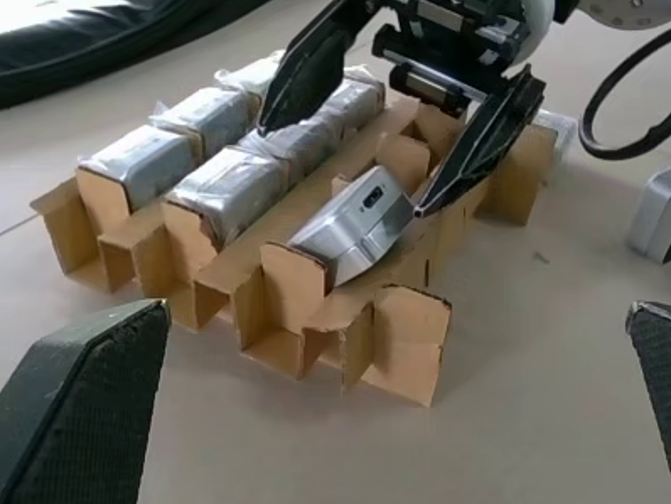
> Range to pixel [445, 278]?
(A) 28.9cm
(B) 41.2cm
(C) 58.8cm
(A) 28.9cm
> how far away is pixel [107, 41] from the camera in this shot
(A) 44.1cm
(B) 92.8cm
(A) 44.1cm
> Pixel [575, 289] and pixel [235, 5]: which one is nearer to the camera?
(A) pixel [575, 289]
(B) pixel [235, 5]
(A) pixel [575, 289]
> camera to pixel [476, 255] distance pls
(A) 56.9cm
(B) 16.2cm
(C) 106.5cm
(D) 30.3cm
(D) 30.3cm
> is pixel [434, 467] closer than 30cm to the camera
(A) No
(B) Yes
(B) Yes
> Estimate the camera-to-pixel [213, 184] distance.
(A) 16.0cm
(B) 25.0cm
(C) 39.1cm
(B) 25.0cm
